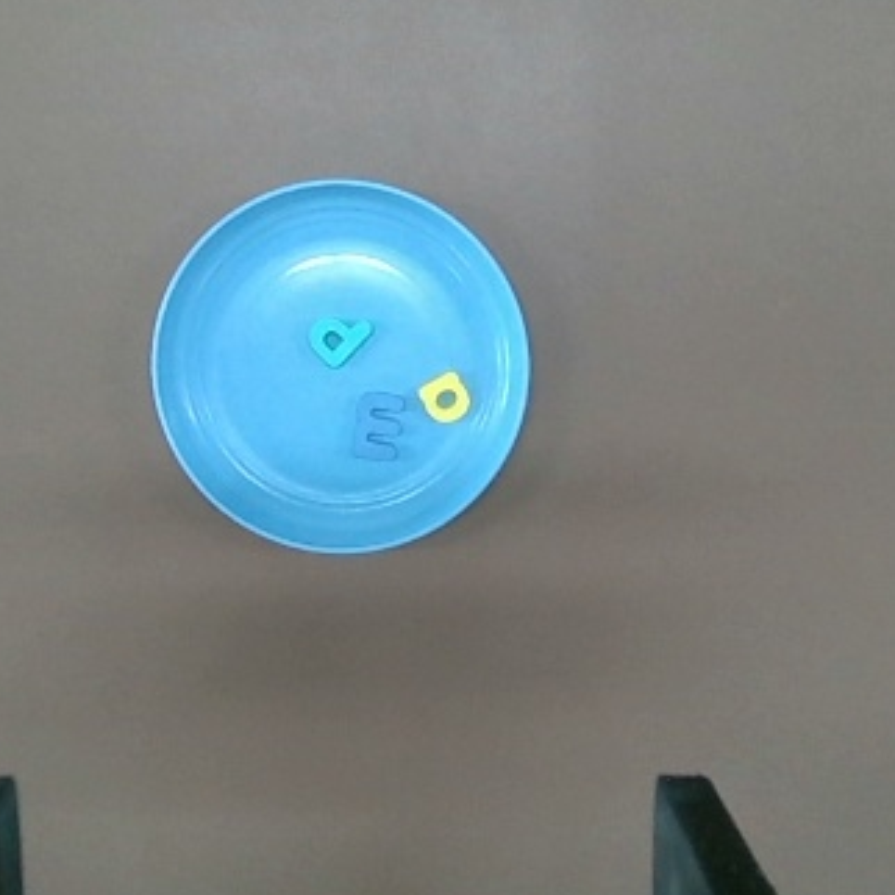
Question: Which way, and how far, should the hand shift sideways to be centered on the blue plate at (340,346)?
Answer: 2.7 centimeters left

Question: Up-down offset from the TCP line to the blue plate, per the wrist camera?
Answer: 5.1 centimeters up

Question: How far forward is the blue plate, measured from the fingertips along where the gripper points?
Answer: 42.2 centimeters

